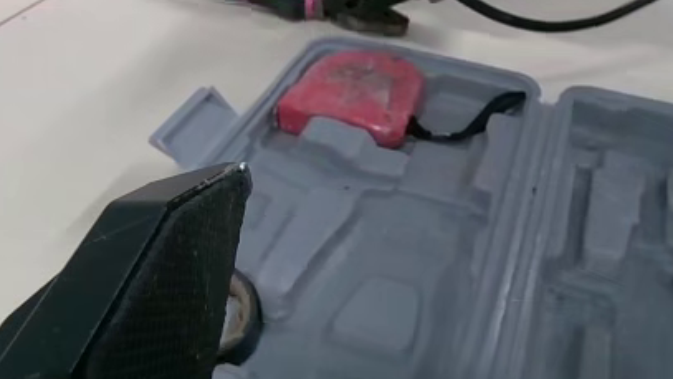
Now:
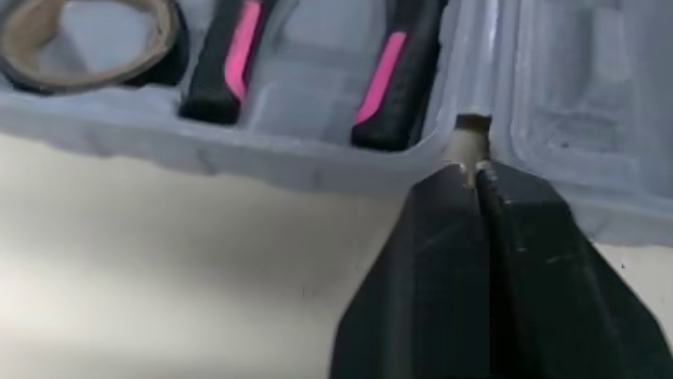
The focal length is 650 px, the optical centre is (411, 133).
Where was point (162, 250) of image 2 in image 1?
out of view
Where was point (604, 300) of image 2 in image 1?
on the gripper
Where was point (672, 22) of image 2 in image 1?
[655, 342]
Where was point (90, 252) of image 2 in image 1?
out of view
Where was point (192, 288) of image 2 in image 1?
out of view
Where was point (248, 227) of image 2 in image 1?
out of view
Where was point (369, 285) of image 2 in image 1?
on the gripper
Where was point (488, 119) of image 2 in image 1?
out of view
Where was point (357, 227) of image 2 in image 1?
out of view
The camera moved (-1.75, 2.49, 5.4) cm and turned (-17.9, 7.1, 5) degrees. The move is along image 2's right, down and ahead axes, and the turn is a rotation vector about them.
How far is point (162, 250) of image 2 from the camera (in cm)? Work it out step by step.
In image 1: out of view, so can't triangulate
Depth by eye ≈ 14.1 cm
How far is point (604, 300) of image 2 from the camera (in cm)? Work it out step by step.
In image 1: it moves with the camera, so can't triangulate
Depth by eye ≈ 6.5 cm
